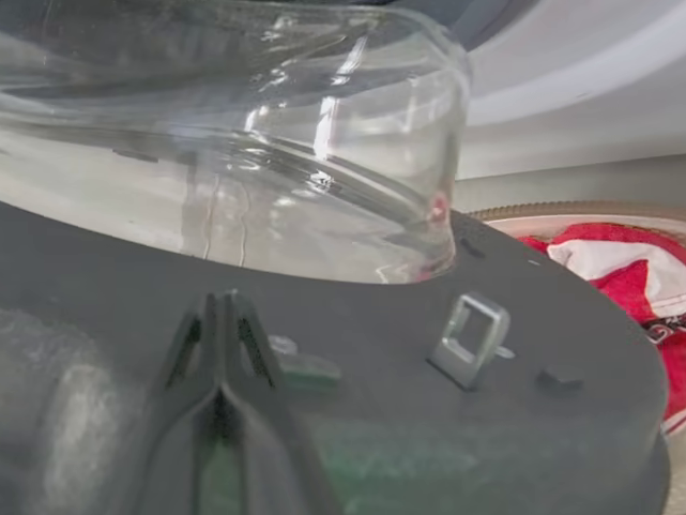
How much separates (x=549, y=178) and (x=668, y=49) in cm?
29.0

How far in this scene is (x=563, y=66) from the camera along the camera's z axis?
0.37 metres

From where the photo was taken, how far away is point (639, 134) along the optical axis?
1.568ft

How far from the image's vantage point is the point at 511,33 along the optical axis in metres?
0.34

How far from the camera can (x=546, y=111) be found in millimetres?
432

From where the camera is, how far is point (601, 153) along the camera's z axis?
1.757ft

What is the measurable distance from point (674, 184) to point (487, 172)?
6.34 inches

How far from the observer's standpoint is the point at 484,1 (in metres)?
0.31

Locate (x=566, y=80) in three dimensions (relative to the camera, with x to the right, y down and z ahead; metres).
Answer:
(0.139, -0.113, 0.382)

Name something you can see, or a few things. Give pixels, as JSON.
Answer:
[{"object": "metal latch hook", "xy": [470, 333]}, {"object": "clear glass bowl", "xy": [173, 135]}]

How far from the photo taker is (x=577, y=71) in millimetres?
371

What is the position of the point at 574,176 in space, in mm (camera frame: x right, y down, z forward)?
(230, -83, 612)

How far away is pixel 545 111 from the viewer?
0.43m
